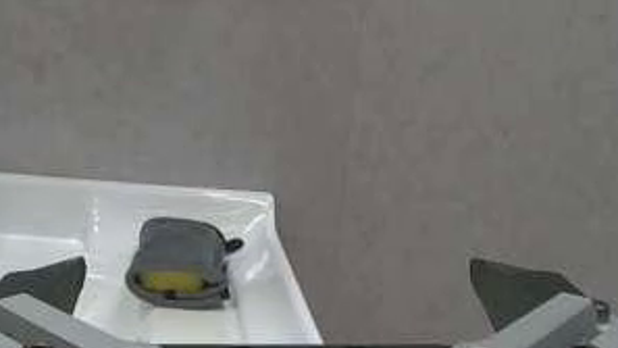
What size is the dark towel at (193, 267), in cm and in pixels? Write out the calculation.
Real size: about 9.9 cm
Opposite edges: (133, 252), (228, 276)
Size in the image = sqrt((228 - 133)^2 + (276 - 252)^2) = 98 px
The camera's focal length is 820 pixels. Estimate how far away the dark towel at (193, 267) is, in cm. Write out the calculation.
Distance from the camera = focal length * real size / size in the image = 820 * 9.9 / 98 = 82.8 cm
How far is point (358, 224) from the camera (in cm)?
103.0
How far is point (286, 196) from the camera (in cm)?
101.8
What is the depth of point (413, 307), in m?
1.050
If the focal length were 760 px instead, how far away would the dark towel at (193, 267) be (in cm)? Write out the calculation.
Distance from the camera = focal length * real size / size in the image = 760 * 9.9 / 98 = 76.8 cm
